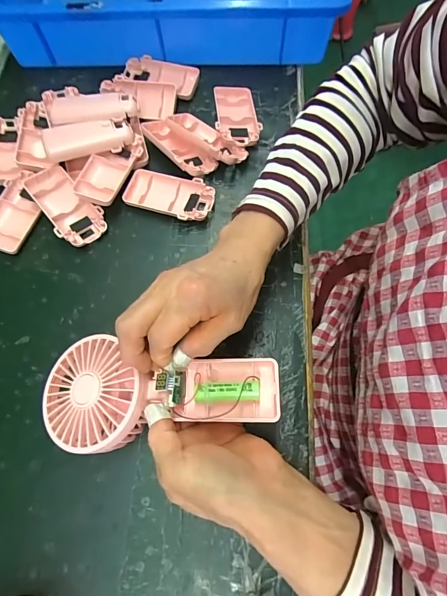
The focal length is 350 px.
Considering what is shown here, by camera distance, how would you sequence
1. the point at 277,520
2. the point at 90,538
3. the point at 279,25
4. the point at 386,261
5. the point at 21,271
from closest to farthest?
the point at 277,520 → the point at 386,261 → the point at 90,538 → the point at 21,271 → the point at 279,25

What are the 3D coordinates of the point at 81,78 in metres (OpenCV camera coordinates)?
(-0.192, -0.296, 0.469)

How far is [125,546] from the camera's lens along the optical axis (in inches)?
10.87

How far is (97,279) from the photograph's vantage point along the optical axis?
0.36 meters

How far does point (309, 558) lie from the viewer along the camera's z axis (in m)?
0.21

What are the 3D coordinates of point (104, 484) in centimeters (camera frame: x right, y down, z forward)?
(-9.9, 15.6, 29.2)

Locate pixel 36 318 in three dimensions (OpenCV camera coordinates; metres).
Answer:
(-0.185, 0.021, 0.345)

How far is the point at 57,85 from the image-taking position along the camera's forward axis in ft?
1.53

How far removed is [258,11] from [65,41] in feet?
0.80

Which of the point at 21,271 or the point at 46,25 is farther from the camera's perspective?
the point at 46,25

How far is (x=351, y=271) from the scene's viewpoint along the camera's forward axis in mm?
406

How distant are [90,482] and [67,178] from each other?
0.991 ft

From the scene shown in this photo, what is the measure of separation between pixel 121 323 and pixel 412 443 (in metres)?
0.19

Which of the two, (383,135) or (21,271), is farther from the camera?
(21,271)

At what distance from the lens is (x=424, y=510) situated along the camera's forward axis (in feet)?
0.64

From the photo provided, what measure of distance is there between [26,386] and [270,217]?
0.871ft

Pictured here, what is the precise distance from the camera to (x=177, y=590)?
10.48 inches

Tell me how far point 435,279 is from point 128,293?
26.3 cm

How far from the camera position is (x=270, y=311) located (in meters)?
0.34

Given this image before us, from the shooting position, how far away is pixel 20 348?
334 mm

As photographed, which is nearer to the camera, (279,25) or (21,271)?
(21,271)

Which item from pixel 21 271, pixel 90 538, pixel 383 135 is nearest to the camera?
pixel 90 538

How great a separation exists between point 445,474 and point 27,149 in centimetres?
47.9
